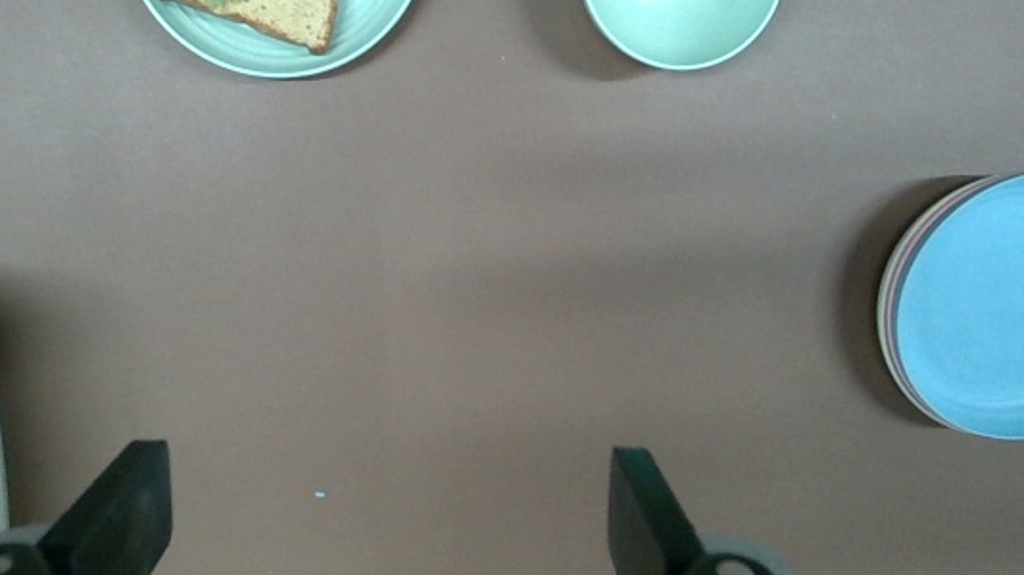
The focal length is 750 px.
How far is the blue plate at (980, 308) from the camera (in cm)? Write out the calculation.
Physical span ≈ 18.1 cm
Edges: (961, 187), (961, 431)
Span in pixels = 431 - 187 = 244 px
Depth = focal length * physical span / span in pixels = 750 * 18.1 / 244 = 55.6 cm
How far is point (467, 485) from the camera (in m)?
0.553
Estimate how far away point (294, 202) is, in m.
0.522
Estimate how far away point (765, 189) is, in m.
0.544
